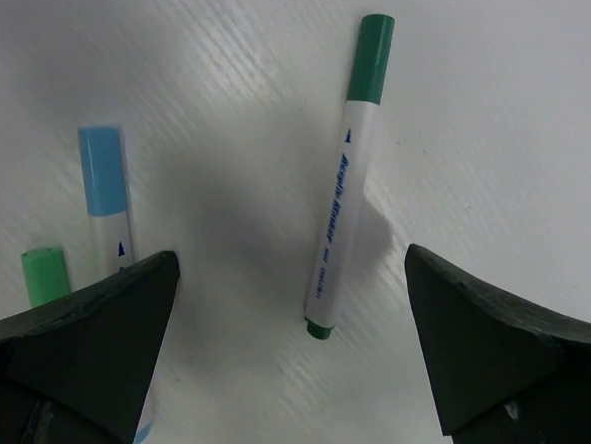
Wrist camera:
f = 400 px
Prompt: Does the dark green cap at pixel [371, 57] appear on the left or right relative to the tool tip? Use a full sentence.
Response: The dark green cap at pixel [371, 57] lies to the gripper's right.

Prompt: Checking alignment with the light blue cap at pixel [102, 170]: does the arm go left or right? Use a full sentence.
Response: The light blue cap at pixel [102, 170] lies to the gripper's left.

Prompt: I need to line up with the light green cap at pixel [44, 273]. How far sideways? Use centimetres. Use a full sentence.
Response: In the left-right direction, the light green cap at pixel [44, 273] is displaced from the claw by 8.8 centimetres left.

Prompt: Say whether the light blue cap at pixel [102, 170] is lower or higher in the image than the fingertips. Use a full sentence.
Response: In the image, the light blue cap at pixel [102, 170] appears higher than the fingertips.

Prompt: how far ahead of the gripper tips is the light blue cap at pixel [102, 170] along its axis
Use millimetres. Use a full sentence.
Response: Along the gripper's pointing direction, the light blue cap at pixel [102, 170] lies ahead of the fingertips by 16 millimetres.

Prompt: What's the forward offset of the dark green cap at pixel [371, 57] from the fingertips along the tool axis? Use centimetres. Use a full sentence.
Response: The axial distance from the jaws to the dark green cap at pixel [371, 57] is 4.9 centimetres.

